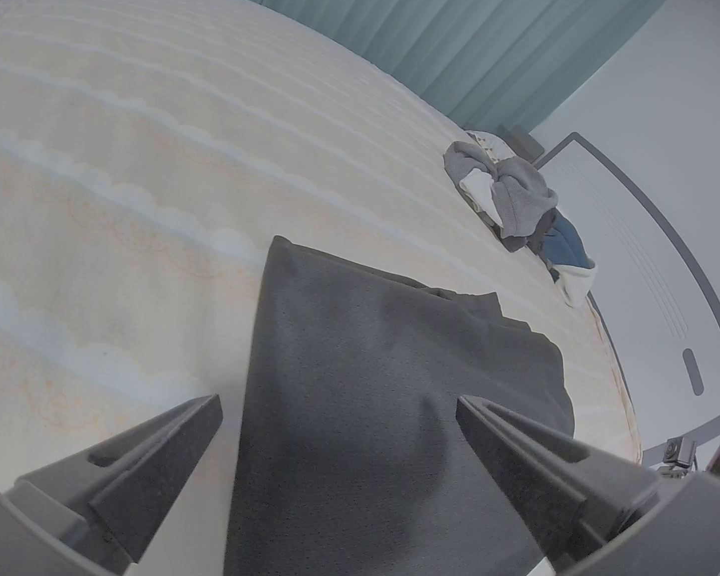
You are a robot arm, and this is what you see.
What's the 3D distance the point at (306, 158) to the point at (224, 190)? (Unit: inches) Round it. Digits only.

3

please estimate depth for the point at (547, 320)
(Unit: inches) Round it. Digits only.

15

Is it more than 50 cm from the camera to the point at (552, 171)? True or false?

True

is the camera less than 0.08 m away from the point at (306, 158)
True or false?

False

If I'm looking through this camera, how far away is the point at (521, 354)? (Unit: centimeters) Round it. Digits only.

21

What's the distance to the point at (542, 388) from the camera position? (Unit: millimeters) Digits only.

212

